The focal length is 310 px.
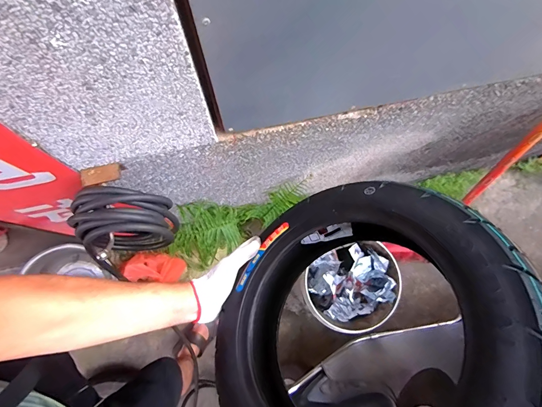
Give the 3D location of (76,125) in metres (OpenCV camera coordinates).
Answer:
(-0.260, -0.104, 0.416)

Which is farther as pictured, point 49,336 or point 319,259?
point 319,259

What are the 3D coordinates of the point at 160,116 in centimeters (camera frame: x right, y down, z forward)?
(-15.4, -12.2, 43.6)

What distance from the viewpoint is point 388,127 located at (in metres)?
0.661

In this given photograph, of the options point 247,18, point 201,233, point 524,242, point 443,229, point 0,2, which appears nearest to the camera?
point 0,2

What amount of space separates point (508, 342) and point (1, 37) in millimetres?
505

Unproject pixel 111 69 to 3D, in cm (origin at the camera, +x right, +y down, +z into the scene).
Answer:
(-17.1, -14.3, 33.4)

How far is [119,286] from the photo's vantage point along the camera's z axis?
15.55 inches

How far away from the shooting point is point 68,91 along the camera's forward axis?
35.3cm

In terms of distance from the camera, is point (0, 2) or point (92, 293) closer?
point (0, 2)

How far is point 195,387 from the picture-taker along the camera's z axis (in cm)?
125.3

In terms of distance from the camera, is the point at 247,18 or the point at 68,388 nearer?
the point at 247,18

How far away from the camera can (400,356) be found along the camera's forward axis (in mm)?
1041

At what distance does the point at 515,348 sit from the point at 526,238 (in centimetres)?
160.7

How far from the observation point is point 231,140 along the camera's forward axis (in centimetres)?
55.8

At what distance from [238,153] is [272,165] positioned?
0.130 metres

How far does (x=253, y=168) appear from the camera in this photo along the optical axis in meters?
0.723

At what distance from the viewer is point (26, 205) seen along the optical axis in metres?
0.644

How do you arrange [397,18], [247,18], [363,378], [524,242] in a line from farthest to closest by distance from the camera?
1. [524,242]
2. [363,378]
3. [397,18]
4. [247,18]

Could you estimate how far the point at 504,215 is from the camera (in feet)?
4.967

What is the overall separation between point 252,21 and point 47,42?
0.984 ft

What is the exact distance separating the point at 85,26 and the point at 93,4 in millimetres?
26

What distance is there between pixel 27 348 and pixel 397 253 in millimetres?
1290
